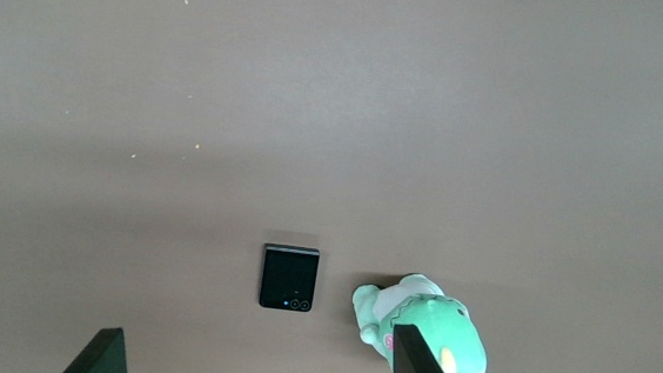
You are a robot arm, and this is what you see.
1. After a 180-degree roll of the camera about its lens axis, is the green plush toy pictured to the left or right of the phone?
left
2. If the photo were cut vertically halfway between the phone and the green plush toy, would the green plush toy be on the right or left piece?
right
